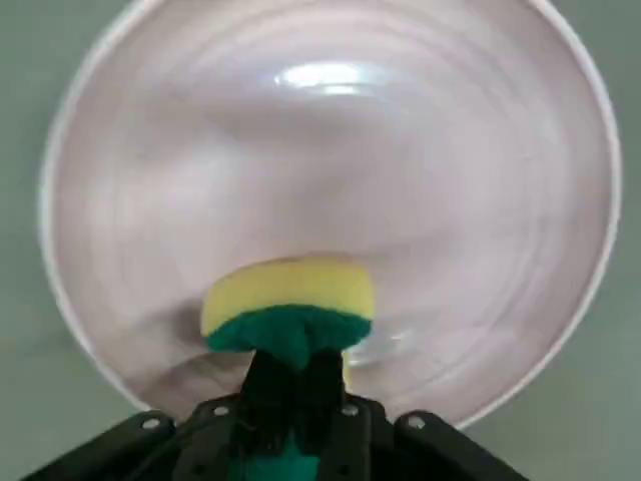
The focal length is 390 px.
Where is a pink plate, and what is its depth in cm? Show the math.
Location: (330, 170)
Endpoints: (40, 213), (618, 213)
Size in pixels = 618 − 40 = 578 px
Physical size ≈ 19.6 cm
Depth = focal length × physical size ÷ size in pixels = 390 × 19.6 ÷ 578 = 13.2 cm
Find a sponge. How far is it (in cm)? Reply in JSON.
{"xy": [288, 306], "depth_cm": 14.7}
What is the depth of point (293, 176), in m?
0.145
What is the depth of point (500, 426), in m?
0.215
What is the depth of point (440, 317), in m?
0.173
